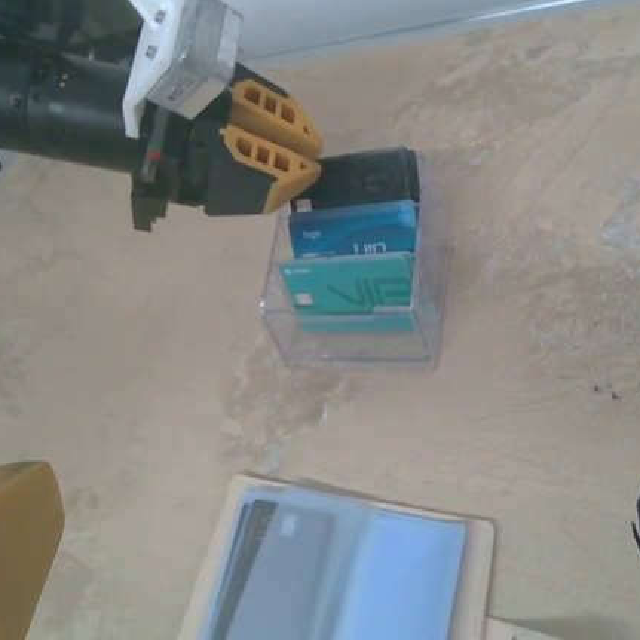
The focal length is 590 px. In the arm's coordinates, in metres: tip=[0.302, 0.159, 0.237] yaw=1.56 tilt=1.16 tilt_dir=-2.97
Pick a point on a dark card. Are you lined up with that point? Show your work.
Dark card: at (273, 566)
Going straight down, the gripper lands: below the image
Gap right in the image ≈ -0.136 m
Gap up in the image ≈ 0.040 m
Image right, in the arm's axes = (cos(yaw), sin(yaw)) = (cos(1.56), sin(1.56)) = (0.011, 1.000)
Image up, in the arm's axes = (-sin(yaw), cos(yaw)) = (-1.000, 0.011)
Move = gap right · image right + gap up · image up = -0.136 · (0.011, 1.000) + 0.040 · (-1.000, 0.011) = (-0.041, -0.136) m
New position = tip + move = (0.302, 0.159) + (-0.041, -0.136) = (0.261, 0.023) m
Length of the move = √((-0.041)² + (-0.136)²) = 0.142 m
Lined up (within 0.02 m)? 0.142 ≥ 0.02, so no
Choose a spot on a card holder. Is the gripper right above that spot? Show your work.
Card holder: at (416, 582)
Going straight down, the gripper lands: below the image
Gap right in the image ≈ -0.056 m
Gap up in the image ≈ 0.026 m
Image right, in the arm's axes = (cos(yaw), sin(yaw)) = (cos(1.56), sin(1.56)) = (0.011, 1.000)
Image up, in the arm's axes = (-sin(yaw), cos(yaw)) = (-1.000, 0.011)
Move = gap right · image right + gap up · image up = -0.056 · (0.011, 1.000) + 0.026 · (-1.000, 0.011) = (-0.027, -0.056) m
New position = tip + move = (0.302, 0.159) + (-0.027, -0.056) = (0.275, 0.103) m
Length of the move = √((-0.027)² + (-0.056)²) = 0.062 m
Lined up (within 0.02 m)? 0.062 ≥ 0.02, so no
